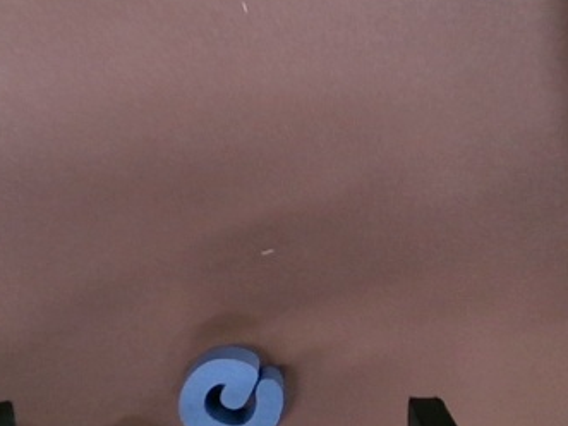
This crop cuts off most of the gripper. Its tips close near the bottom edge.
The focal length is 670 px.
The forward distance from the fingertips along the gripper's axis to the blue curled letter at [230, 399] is 38 mm.
